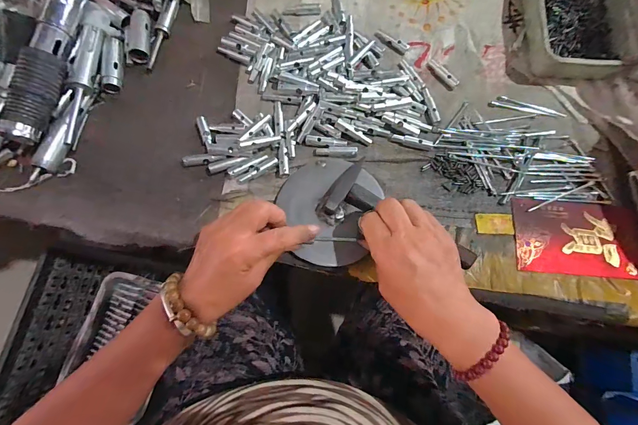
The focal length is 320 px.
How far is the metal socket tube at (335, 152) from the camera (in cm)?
39.1
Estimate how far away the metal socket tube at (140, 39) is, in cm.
42.0
